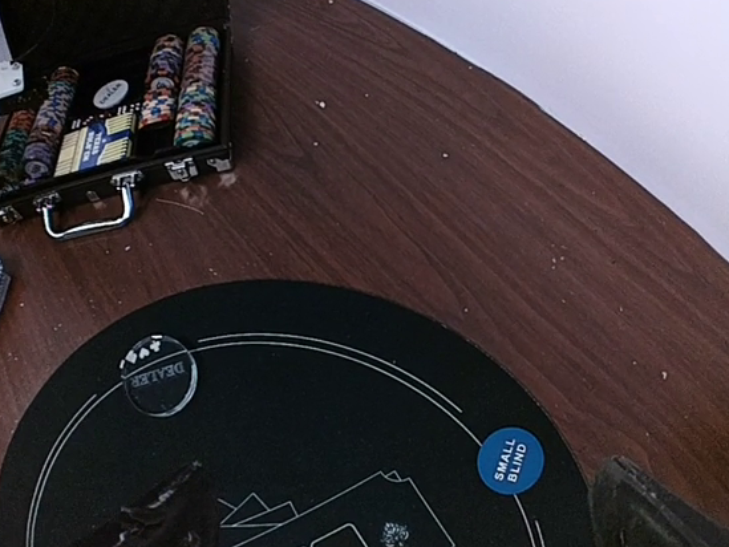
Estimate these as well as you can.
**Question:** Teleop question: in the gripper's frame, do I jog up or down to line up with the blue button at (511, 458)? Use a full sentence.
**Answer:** To aim directly at the blue button at (511, 458), the end effector must shift, in its own frame, down.

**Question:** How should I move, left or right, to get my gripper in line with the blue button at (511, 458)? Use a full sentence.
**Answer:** Horizontally, the blue button at (511, 458) is offset from the gripper to the right.

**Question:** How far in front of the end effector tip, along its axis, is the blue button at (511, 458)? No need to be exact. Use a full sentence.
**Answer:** In the gripper's forward direction, the gap from the tips to the blue button at (511, 458) measures 0.14 m.

